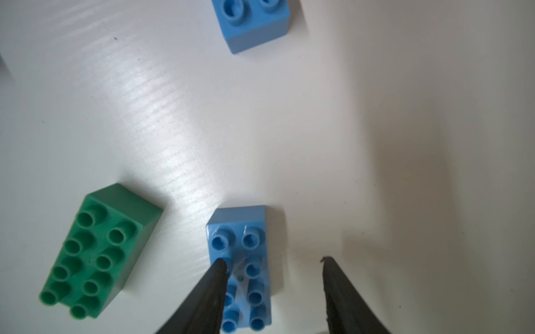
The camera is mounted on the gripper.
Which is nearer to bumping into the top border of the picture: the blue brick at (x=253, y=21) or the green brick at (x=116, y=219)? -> The blue brick.
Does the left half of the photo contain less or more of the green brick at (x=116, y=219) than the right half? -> More.
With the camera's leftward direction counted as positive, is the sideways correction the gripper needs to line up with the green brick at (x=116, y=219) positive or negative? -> Positive.
